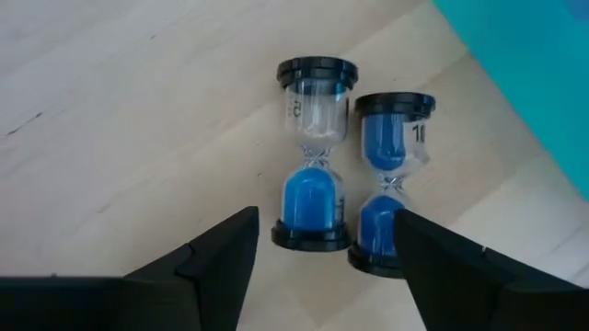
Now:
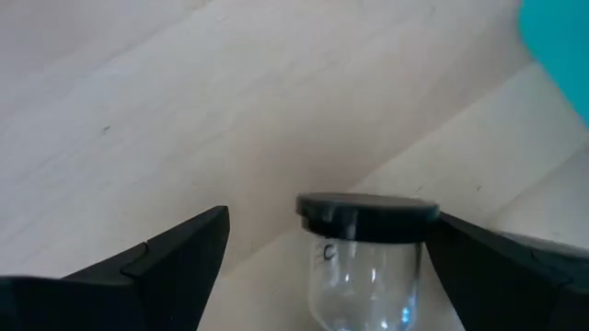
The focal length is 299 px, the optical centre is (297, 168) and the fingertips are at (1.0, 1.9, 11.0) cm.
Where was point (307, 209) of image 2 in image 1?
[284, 68]
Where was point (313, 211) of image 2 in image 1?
[288, 66]
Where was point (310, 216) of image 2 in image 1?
[285, 72]
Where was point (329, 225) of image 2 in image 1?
[293, 71]
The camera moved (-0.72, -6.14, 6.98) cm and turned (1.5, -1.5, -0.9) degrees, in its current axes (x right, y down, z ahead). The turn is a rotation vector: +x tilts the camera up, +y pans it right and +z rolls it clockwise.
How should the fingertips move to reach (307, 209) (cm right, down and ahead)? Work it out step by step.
In image 1: (284, 68)
Lens distortion: small
Without the rotation = (284, 68) rotated by (-1.5, 1.5, 0.9) degrees = (293, 77)
Shift in y = 77 − 209 = -132 px
Pixels from centre = 77 − 168 = -91 px
Depth = (focal length × move down − pixels from centre × move ahead) ÷ shift = (299 × (-6.14) − (-91) × 6.98) ÷ (-132) = (-1835.86 − (-635.18)) ÷ (-132) = -1200.68 ÷ (-132) = 9.1 cm
Right of the camera = (x − centre x) × depth ÷ focal length = (307 − 297) × 9.1 ÷ 299 = 0.3 cm
Down from the camera = (y − centre y) × depth ÷ focal length = (209 − 168) × 9.1 ÷ 299 = 1.2 cm
From the fingertips = (right, down, depth) − fingertips = (0.3, 1.2, 9.1) − (1.0, 1.9, 11.0) = (-0.7, -0.7, -1.9) cm
Between the fingers? maybe
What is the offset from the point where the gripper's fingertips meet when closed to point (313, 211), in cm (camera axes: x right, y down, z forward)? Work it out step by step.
In image 1: (288, 66)
Lens distortion: small
Without the rotation = (288, 66) rotated by (-1.5, 1.5, 0.9) degrees = (297, 75)
Shift in y = 75 − 211 = -136 px
Pixels from centre = 75 − 168 = -93 px
Depth = (focal length × move down − pixels from centre × move ahead) ÷ shift = (299 × (-6.14) − (-93) × 6.98) ÷ (-136) = (-1835.86 − (-649.14)) ÷ (-136) = -1186.72 ÷ (-136) = 8.7 cm
Right of the camera = (x − centre x) × depth ÷ focal length = (313 − 297) × 8.7 ÷ 299 = 0.5 cm
Down from the camera = (y − centre y) × depth ÷ focal length = (211 − 168) × 8.7 ÷ 299 = 1.3 cm
From the fingertips = (right, down, depth) − fingertips = (0.5, 1.3, 8.7) − (1.0, 1.9, 11.0) = (-0.5, -0.6, -2.3) cm
Between the fingers? maybe
